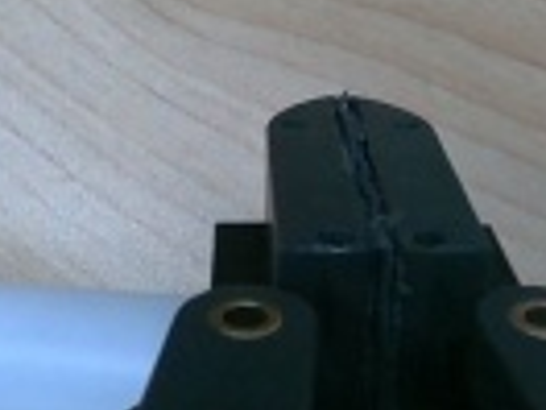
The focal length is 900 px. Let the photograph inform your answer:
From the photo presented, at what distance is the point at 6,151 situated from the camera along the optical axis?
0.14m

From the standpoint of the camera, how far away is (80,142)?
14.1 cm

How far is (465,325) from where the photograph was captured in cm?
7.9

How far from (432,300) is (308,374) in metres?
0.02

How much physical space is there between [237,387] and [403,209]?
0.03 metres

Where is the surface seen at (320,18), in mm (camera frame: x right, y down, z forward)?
(8, -31, 149)

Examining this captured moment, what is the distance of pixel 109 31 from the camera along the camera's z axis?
0.15m

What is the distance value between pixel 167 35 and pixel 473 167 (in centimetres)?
5.4

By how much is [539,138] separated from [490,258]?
6.7cm

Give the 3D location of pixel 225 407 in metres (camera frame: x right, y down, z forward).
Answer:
(-0.003, 0.014, 0.063)

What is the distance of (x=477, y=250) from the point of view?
7.9 cm

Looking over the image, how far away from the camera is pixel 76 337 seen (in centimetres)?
9.4

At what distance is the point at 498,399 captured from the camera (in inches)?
2.67

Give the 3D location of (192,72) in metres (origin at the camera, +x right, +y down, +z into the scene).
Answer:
(-0.013, -0.022, 0.145)

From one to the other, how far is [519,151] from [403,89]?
0.067ft

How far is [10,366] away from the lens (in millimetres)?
93

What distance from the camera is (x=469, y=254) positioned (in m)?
0.08

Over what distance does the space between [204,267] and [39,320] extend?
4.0cm
